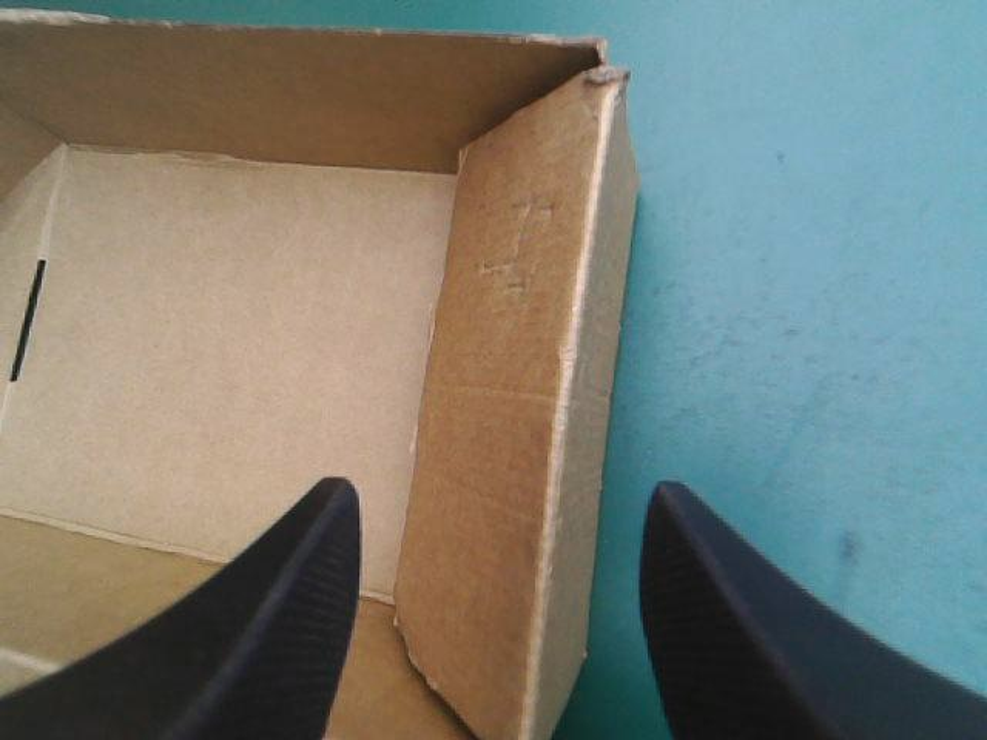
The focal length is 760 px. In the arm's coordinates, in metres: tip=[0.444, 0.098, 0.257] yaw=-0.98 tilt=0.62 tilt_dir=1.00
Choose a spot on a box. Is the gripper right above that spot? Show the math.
Box: at (303, 255)
Where the gripper would land: (615, 512)
Offset right in the picture ≈ -0.135 m
Offset up in the picture ≈ 0.107 m
Picture right, in the arm's axes = (cos(yaw), sin(yaw)) = (cos(-0.98), sin(-0.98)) = (0.557, -0.830)
Picture up, in the arm's axes = (-sin(yaw), cos(yaw)) = (0.830, 0.557)
Move = offset right × picture right + offset up × picture up = -0.135 × (0.557, -0.830) + 0.107 × (0.830, 0.557) = (0.014, 0.172) m
Target = tip + move = (0.444, 0.098) + (0.014, 0.172) = (0.458, 0.270) m
Length of the move = √(0.014² + 0.172²) = 0.173 m
Lined up (within 0.02 m)? 0.173 ≥ 0.02, so no
